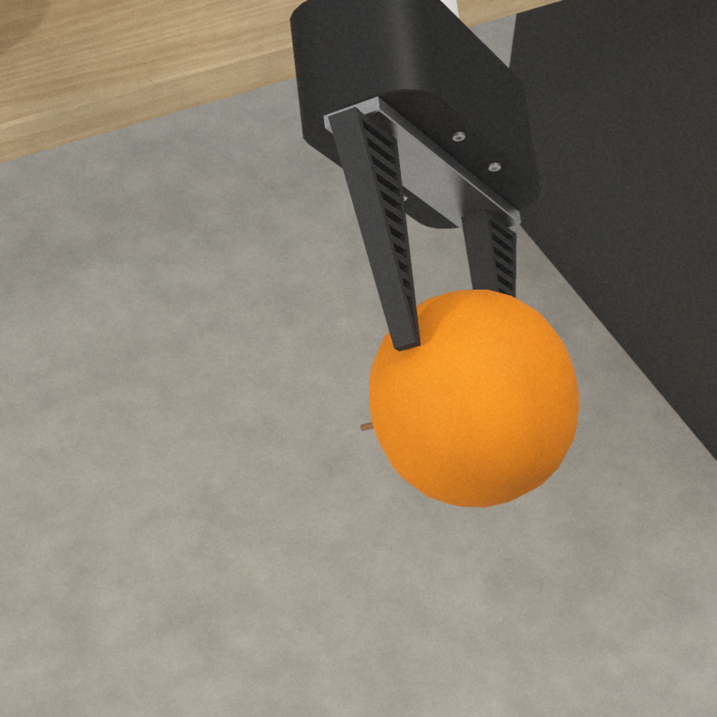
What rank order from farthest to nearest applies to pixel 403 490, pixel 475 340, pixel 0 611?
pixel 403 490, pixel 0 611, pixel 475 340

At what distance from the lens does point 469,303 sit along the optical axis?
0.605m

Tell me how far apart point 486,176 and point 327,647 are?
3.699 ft

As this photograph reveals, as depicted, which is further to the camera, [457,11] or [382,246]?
[457,11]

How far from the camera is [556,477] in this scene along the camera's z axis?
190.0 cm

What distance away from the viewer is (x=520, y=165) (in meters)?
0.674

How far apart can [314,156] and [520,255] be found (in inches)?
12.56

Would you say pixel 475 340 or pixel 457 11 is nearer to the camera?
pixel 475 340

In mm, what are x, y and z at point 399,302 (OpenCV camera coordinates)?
(14, -20, 593)

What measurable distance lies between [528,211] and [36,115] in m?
1.190

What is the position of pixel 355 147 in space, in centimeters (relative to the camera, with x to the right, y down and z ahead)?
(-0.1, -7.5, 59.5)

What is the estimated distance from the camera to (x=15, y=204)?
7.098 feet

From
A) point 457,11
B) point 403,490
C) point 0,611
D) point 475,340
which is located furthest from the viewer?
point 403,490

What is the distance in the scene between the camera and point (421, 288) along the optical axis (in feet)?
6.867

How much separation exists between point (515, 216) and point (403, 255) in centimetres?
11.4

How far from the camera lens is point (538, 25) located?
1.972m

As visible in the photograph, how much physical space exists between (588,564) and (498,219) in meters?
1.170

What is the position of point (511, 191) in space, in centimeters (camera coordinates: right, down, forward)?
(6.3, -6.8, 69.1)

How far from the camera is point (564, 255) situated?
6.876 ft

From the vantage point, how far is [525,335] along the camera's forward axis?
1.965 feet

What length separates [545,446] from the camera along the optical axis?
59.8 centimetres

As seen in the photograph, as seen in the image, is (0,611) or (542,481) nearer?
(542,481)

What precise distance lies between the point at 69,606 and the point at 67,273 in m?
0.493
